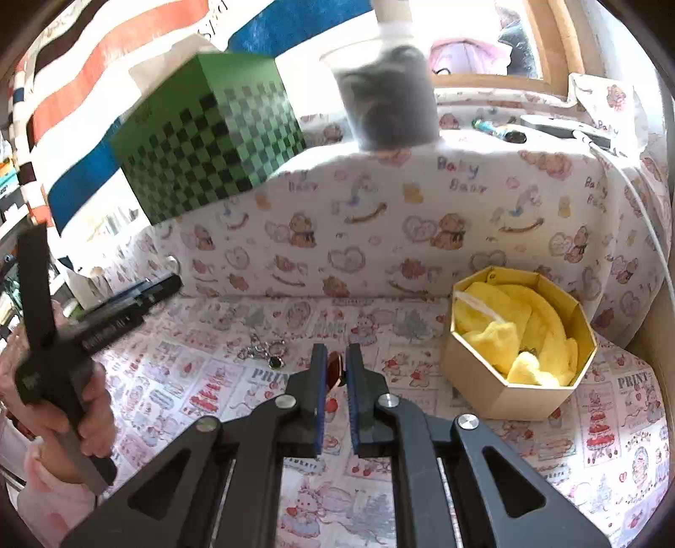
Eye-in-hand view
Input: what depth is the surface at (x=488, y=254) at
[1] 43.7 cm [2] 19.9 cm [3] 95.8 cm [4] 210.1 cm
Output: 2
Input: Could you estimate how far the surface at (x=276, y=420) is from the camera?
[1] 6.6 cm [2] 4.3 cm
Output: 1
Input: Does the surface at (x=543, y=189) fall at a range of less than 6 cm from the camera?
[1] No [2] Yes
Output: 1
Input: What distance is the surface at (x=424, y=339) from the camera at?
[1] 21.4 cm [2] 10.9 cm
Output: 1
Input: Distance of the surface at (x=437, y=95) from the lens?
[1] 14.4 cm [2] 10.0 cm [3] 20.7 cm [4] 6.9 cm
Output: 3
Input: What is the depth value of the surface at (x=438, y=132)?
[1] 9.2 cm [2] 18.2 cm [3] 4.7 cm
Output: 2
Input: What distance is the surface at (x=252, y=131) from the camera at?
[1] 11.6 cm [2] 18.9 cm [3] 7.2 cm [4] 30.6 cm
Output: 2
